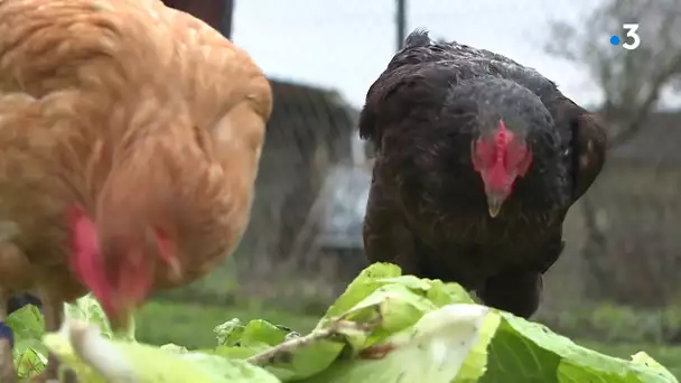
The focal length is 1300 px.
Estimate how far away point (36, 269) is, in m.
0.774
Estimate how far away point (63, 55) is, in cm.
76.4
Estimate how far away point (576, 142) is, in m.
1.074
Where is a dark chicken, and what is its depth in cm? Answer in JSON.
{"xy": [474, 169], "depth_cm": 101.4}
